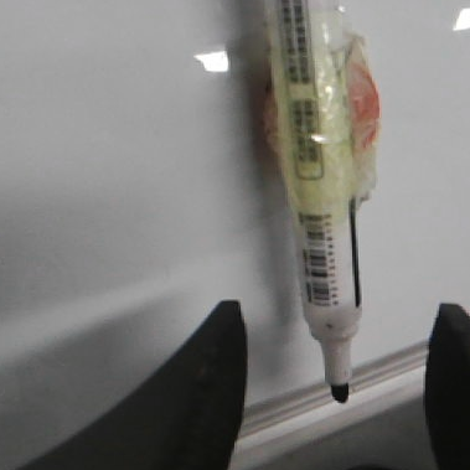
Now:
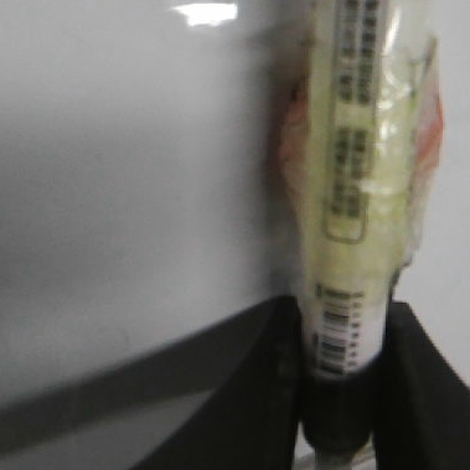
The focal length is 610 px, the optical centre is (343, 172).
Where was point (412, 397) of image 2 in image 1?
on the gripper
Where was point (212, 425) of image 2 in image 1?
on the gripper
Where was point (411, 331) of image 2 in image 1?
on the gripper
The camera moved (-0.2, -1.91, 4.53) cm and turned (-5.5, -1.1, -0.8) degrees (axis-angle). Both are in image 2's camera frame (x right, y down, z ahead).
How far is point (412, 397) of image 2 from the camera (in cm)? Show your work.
Same point in image 1: it moves with the camera, so can't triangulate
Estimated depth ≈ 8.2 cm
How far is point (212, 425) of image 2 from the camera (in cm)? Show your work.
Same point in image 1: it moves with the camera, so can't triangulate
Estimated depth ≈ 7.3 cm
